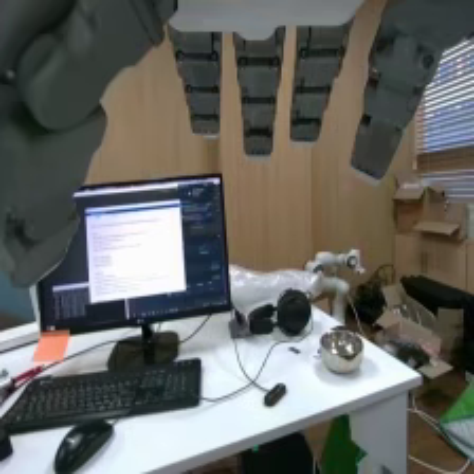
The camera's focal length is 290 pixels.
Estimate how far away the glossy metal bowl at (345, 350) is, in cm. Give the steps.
Actual span: about 10.9 cm
Opposite edges: (320, 350), (362, 350)
Span in pixels = 362 - 320 = 42 px
Distance = focal length * actual span / span in pixels = 290 * 10.9 / 42 = 75.3 cm
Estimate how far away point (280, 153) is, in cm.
261.9
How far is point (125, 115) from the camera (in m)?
2.390
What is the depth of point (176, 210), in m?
0.888
